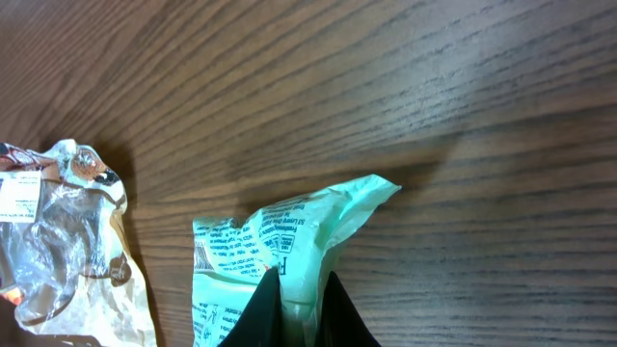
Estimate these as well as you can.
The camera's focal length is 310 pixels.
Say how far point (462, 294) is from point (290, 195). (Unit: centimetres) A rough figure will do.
It's about 9 centimetres.
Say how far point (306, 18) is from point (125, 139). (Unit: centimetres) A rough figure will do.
It's about 17 centimetres.
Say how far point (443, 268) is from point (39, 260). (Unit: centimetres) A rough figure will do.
It's about 29 centimetres.
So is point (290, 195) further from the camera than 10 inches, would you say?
no
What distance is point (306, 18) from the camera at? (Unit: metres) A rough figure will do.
Somewhere near 0.15 metres.
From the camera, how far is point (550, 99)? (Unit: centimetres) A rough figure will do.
It's roughly 11 centimetres from the lens.
